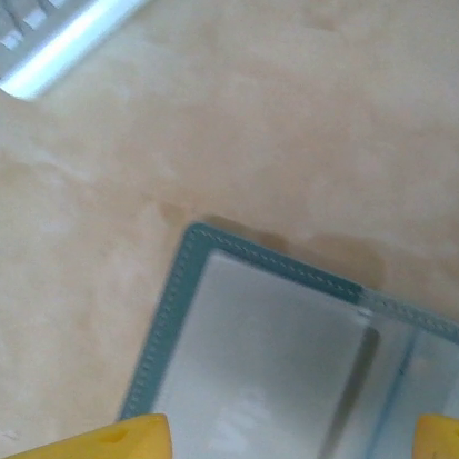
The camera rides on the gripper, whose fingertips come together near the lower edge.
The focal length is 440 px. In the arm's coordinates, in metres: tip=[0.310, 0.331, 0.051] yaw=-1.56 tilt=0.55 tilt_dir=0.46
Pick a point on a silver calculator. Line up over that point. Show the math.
Silver calculator: at (35, 39)
Where the gripper would land: (321, 399)
Error right in the image ≈ -0.089 m
Error up in the image ≈ 0.112 m
Image right, in the arm's axes = (cos(yaw), sin(yaw)) = (cos(-1.56), sin(-1.56)) = (0.011, -1.000)
Image up, in the arm's axes = (-sin(yaw), cos(yaw)) = (1.000, 0.011)
Move = error right × image right + error up × image up = -0.089 × (0.011, -1.000) + 0.112 × (1.000, 0.011) = (0.111, 0.090) m
Target = tip + move = (0.310, 0.331) + (0.111, 0.090) = (0.421, 0.421) m
Distance to move = √(0.111² + 0.090²) = 0.143 m
Already lined up (within 0.02 m)? 0.143 ≥ 0.02, so no
